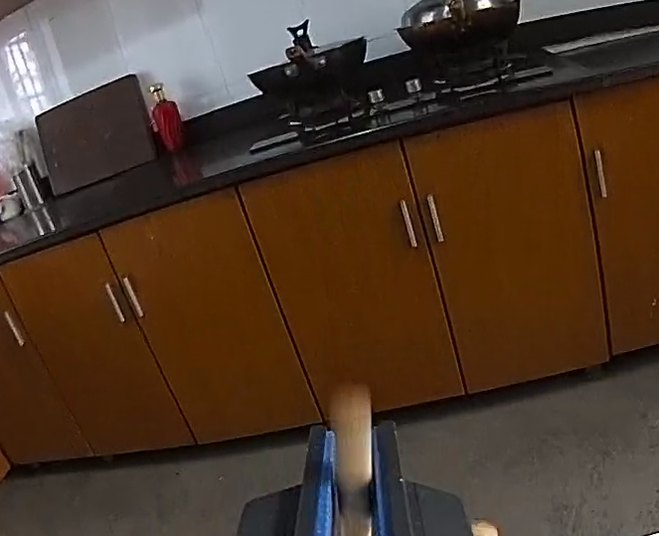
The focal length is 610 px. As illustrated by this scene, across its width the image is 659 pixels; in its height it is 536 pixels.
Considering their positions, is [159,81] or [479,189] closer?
[479,189]

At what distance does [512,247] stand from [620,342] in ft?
1.301

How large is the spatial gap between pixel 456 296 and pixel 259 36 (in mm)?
991

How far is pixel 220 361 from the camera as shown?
1548 millimetres

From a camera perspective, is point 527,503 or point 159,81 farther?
point 159,81

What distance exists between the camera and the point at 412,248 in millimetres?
1366

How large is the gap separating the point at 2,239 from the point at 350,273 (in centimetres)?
109.4

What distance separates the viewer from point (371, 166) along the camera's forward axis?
130.3cm

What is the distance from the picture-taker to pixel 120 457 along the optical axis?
1.821 m

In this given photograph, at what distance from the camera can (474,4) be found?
1318 mm

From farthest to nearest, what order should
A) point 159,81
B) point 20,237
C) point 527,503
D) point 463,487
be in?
point 159,81 → point 20,237 → point 463,487 → point 527,503

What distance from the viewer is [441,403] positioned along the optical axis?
5.233 feet

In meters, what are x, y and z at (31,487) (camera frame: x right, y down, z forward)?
(-1.000, 0.720, 1.780)

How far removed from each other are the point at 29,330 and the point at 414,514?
1735mm

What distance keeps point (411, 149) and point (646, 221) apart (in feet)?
1.860

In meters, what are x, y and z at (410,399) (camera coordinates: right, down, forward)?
(0.204, 0.333, 1.532)

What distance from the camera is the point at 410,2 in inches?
65.94

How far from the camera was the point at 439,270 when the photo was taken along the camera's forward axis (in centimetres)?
138.3

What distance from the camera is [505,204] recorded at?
1299mm

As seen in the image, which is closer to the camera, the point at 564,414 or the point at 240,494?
the point at 564,414

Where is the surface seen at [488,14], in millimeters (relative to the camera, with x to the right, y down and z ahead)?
(368, -598, 1323)

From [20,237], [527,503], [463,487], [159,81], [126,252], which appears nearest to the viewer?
[527,503]

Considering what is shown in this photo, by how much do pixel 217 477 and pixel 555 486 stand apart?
896mm
